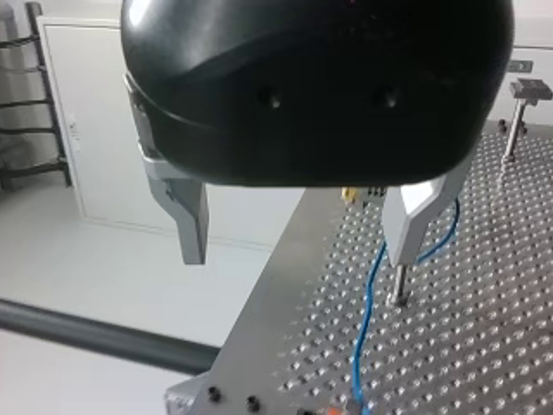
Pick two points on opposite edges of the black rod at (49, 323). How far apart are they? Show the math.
Actual size ~ 2.7 cm
Edges: (46, 340), (53, 311)
Size in pixels = sqrt((53 - 46)**2 + (340 - 311)**2) = 30 px
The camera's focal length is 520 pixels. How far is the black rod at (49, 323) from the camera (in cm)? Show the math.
Distance from the camera = focal length * actual size / size in pixels = 520 * 2.7 / 30 = 46.8 cm
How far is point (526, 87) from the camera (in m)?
0.66
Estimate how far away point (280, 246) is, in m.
0.56
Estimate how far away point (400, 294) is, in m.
0.48
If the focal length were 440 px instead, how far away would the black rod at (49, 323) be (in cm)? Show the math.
Distance from the camera = focal length * actual size / size in pixels = 440 * 2.7 / 30 = 39.6 cm
